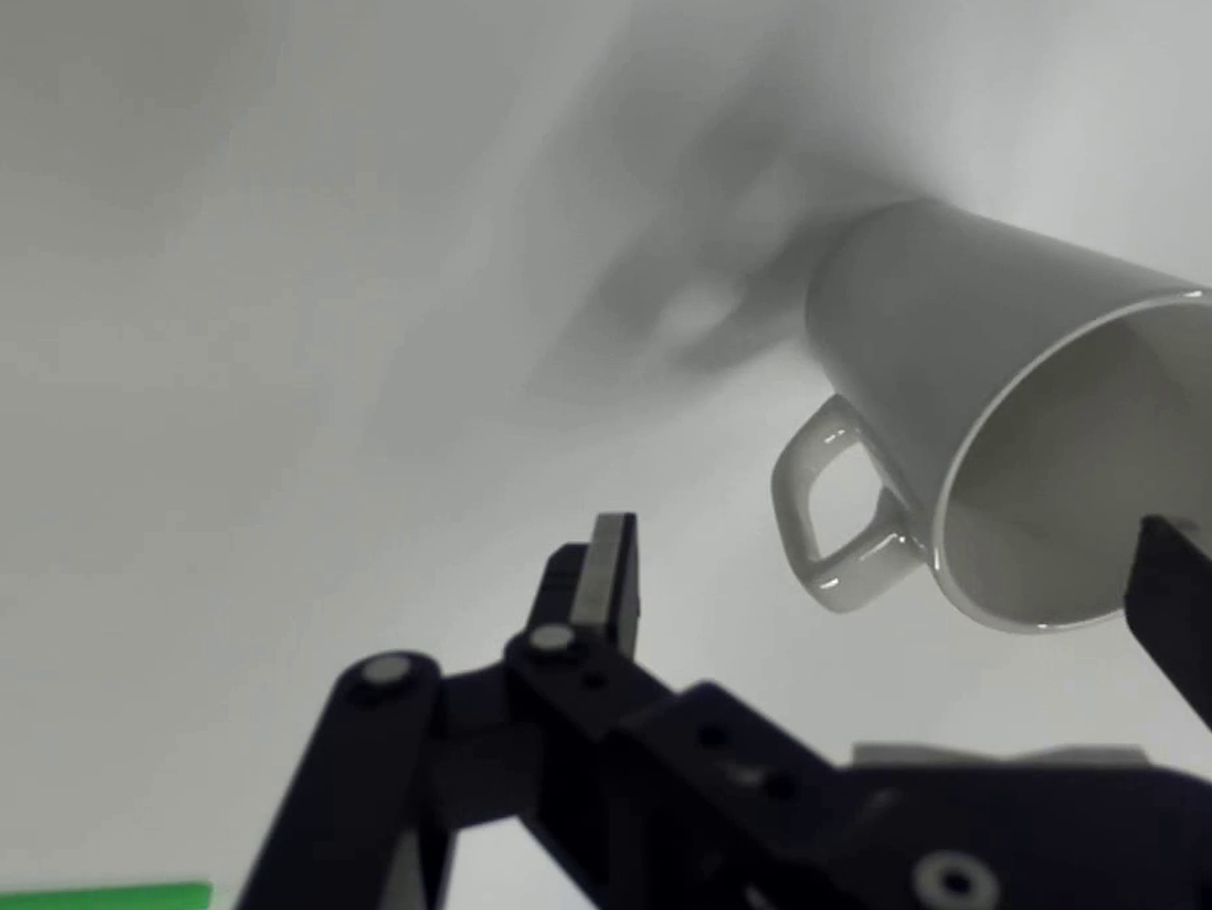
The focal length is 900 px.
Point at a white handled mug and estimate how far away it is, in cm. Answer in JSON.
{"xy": [1059, 401], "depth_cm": 25.0}
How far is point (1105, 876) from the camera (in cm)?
7.3
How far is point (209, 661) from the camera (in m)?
0.285
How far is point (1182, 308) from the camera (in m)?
0.197
